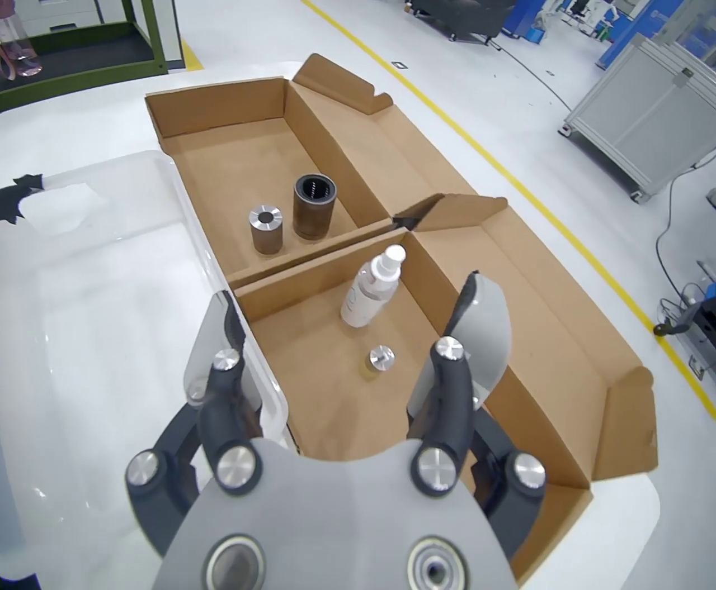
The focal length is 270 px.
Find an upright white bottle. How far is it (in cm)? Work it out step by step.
Position in the image: (371, 291)
Edges: (356, 274), (392, 295)
Size in the image = sqrt((392 - 356)**2 + (295 - 274)**2) = 42 px
True size ~ 3.9 cm
Depth = focal length * true size / size in the image = 270 * 3.9 / 42 = 25.1 cm
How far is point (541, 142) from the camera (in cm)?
215.5
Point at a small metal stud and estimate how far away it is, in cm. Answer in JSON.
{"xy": [382, 357], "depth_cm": 26.7}
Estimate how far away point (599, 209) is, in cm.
187.1
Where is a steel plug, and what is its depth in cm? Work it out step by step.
Position in the image: (267, 229)
Edges: (265, 205), (265, 254)
Size in the image = 254 - 205 = 49 px
True size ~ 6.1 cm
Depth = focal length * true size / size in the image = 270 * 6.1 / 49 = 33.6 cm
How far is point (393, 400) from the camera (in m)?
0.296
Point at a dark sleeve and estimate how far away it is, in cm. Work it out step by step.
Position in the image: (313, 207)
Edges: (293, 206), (333, 208)
Size in the image = sqrt((333 - 293)**2 + (208 - 206)**2) = 40 px
True size ~ 4.9 cm
Depth = focal length * true size / size in the image = 270 * 4.9 / 40 = 33.1 cm
